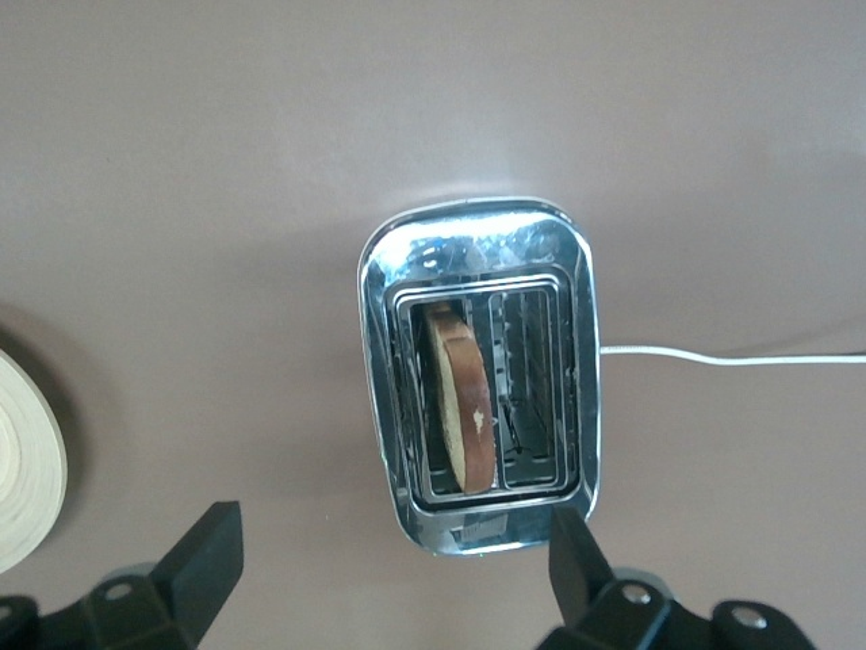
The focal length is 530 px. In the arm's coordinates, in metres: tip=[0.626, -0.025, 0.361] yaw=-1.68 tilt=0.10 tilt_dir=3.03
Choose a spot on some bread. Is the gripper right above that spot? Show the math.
Bread: at (460, 398)
Spot straight below the gripper: (417, 355)
Offset right in the image ~ 0.026 m
Offset up in the image ~ -0.011 m
Image right, in the arm's axes = (cos(yaw), sin(yaw)) = (cos(-1.68), sin(-1.68)) = (-0.109, -0.994)
Image up, in the arm's axes = (-sin(yaw), cos(yaw)) = (0.994, -0.109)
Move = offset right * image right + offset up * image up = 0.026 * (-0.109, -0.994) + (-0.011) * (0.994, -0.109) = (-0.014, -0.025) m
Goal = tip + move = (0.626, -0.025) + (-0.014, -0.025) = (0.612, -0.050) m
Length of the move = sqrt((-0.014)**2 + (-0.025)**2) = 0.029 m
Lined up (within 0.02 m)? 0.029 >= 0.02, so no
